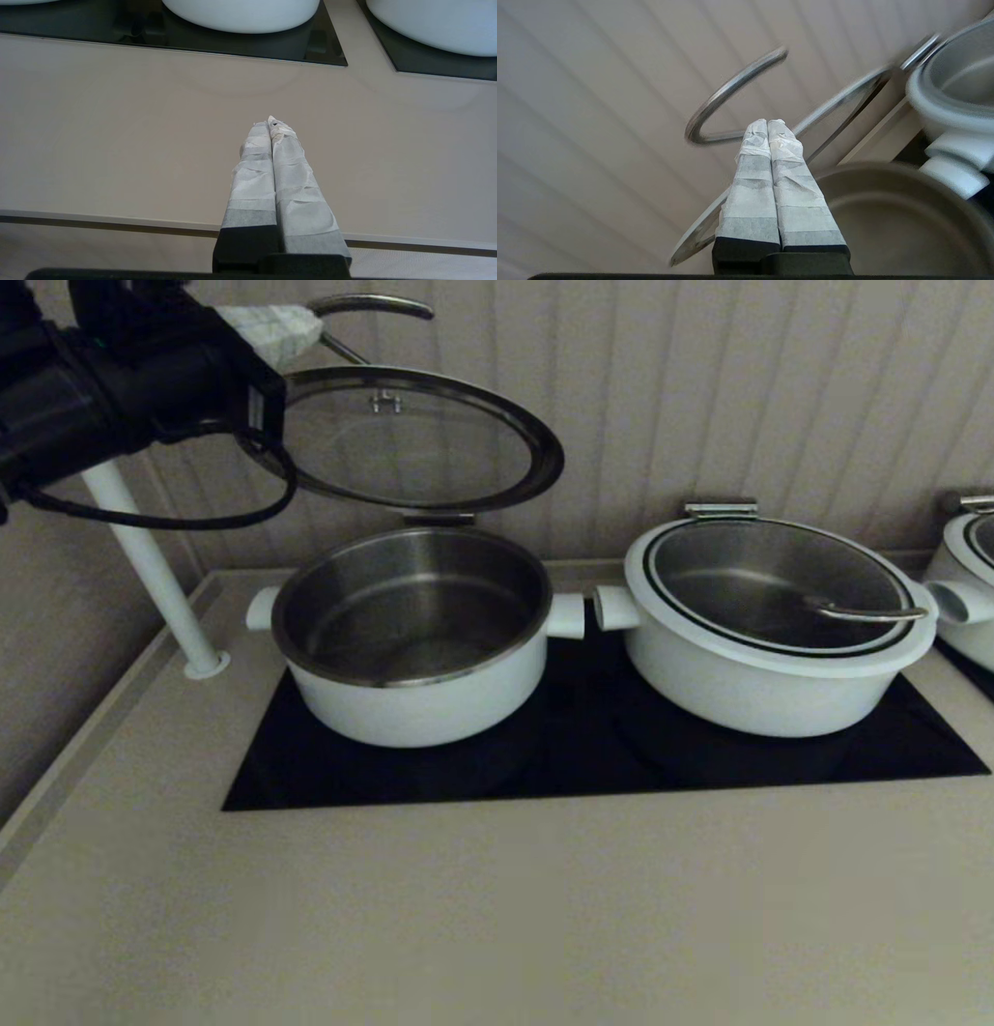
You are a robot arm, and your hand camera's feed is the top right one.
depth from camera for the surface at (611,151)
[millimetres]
About 412 mm
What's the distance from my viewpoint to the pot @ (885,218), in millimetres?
About 409 mm
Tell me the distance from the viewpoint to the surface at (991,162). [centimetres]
About 35.0 cm
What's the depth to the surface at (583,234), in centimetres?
About 43.2 cm
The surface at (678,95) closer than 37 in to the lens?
Yes
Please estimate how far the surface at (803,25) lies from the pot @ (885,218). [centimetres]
About 37.5 cm
